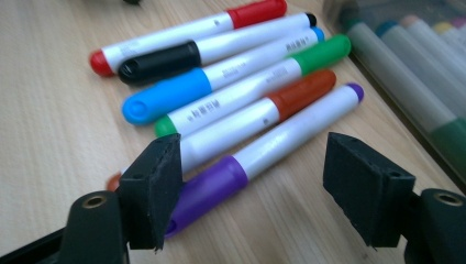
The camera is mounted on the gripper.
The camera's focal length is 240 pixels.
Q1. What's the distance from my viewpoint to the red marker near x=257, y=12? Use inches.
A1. Approx. 6.3 inches

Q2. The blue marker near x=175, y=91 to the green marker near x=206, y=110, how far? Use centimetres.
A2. Approx. 1.9 centimetres

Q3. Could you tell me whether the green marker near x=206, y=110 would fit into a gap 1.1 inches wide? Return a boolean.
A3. True

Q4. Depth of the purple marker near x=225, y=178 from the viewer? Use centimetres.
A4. Approx. 10.5 centimetres

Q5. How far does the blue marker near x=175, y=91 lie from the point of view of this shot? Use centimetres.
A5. Approx. 12.4 centimetres

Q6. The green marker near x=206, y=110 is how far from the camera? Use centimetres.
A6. Approx. 12.1 centimetres

